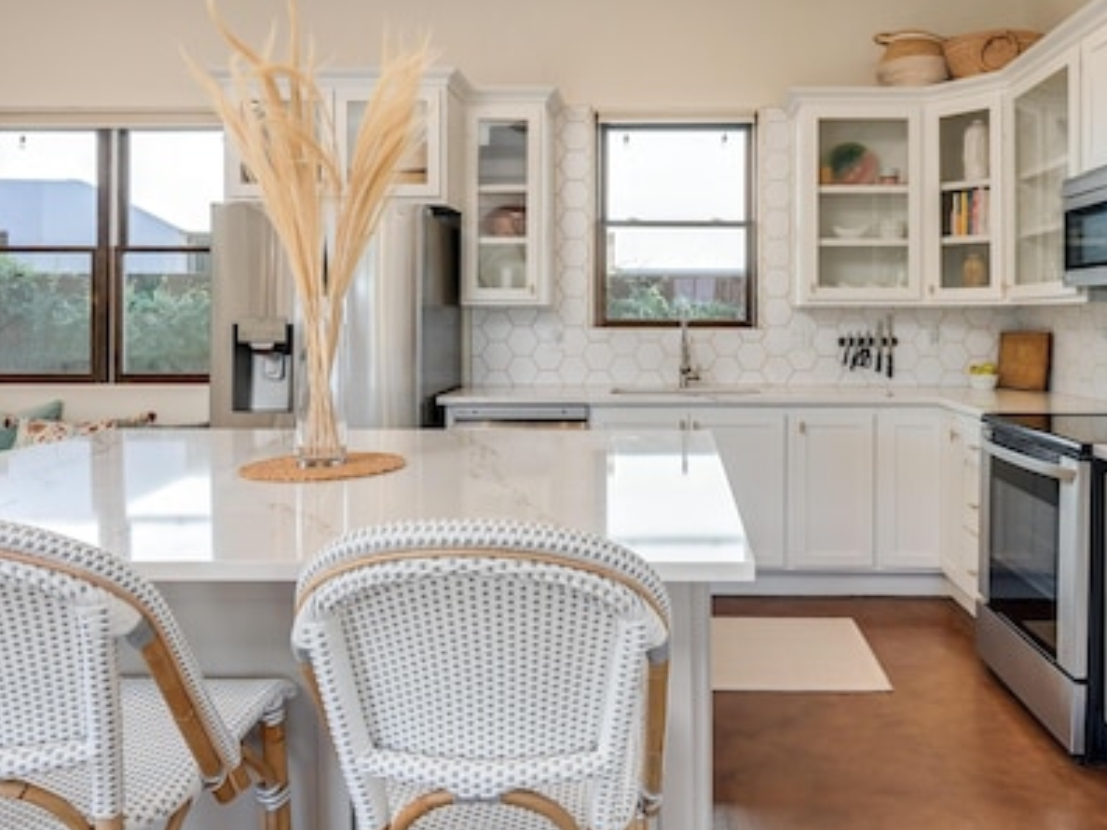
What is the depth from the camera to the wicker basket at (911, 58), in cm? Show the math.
Opposite edges: (876, 71), (949, 72)
True size parallel to the image plane ≈ 32.7 cm
Size in the image = √((949 − 876)² + (72 − 71)²) = 73 px
Focal length ≈ 820 px
Distance = focal length × true size ÷ size in the image = 820 × 32.7 ÷ 73 = 367.3 cm
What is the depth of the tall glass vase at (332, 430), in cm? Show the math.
Opposite edges: (304, 307), (304, 465)
True size parallel to the image plane ≈ 31.8 cm
Size in the image = 465 − 307 = 158 px
Distance = focal length × true size ÷ size in the image = 820 × 31.8 ÷ 158 = 165.0 cm
